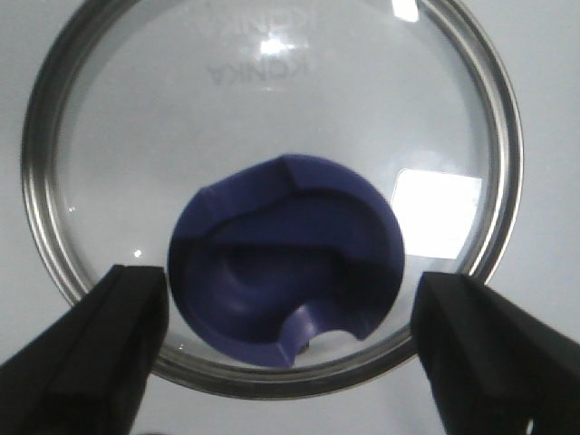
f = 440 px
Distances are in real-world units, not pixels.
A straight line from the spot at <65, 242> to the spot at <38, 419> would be 12 cm long.
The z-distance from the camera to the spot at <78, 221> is 17 cm.
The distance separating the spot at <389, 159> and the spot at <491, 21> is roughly 6 cm.
